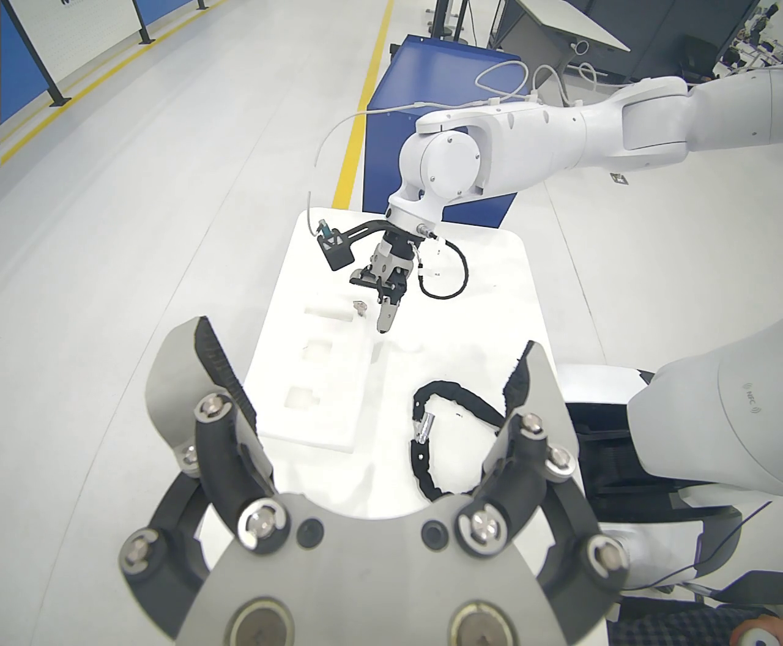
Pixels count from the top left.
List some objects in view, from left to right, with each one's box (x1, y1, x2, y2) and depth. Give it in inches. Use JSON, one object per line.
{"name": "white foam tray", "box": [244, 218, 377, 452], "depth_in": 19.7}
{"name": "blue cabinet", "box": [363, 35, 524, 228], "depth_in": 33.1}

